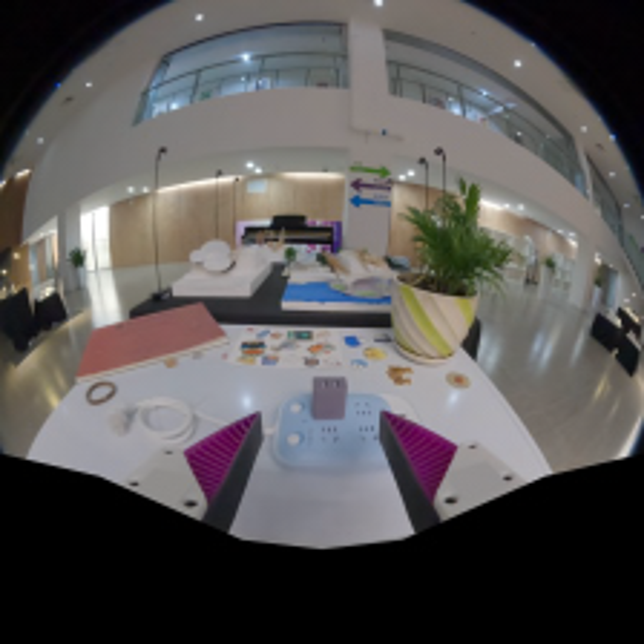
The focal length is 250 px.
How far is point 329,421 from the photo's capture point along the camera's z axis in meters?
0.282

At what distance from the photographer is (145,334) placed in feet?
1.635

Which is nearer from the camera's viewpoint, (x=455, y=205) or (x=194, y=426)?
(x=194, y=426)

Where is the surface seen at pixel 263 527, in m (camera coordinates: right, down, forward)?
(-0.056, 0.198, 0.172)

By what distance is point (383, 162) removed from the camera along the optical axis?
298.4 cm

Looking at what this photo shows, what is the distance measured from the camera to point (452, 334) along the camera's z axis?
0.407 meters

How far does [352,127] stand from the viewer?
8.975 feet

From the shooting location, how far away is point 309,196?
16.947 feet

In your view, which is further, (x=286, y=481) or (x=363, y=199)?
(x=363, y=199)

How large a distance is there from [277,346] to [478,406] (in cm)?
40.2

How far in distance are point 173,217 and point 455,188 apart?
669.0cm

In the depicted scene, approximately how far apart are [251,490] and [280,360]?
27.2 centimetres

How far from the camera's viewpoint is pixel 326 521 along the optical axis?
0.185 meters

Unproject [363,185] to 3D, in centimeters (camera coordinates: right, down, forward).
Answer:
(58.8, -190.7, 314.6)

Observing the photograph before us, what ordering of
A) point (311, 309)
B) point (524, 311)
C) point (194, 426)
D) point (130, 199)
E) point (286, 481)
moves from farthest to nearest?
1. point (130, 199)
2. point (524, 311)
3. point (311, 309)
4. point (194, 426)
5. point (286, 481)

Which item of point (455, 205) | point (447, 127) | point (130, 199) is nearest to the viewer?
point (455, 205)

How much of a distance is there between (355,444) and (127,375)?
42.5 cm

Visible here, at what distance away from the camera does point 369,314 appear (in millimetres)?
741

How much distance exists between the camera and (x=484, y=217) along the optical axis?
489.8 centimetres

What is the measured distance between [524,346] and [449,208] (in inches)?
109.62

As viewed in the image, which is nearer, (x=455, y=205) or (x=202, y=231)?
(x=455, y=205)

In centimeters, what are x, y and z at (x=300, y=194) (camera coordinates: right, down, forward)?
(-48.1, -284.7, 513.3)

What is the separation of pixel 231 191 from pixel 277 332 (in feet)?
18.869
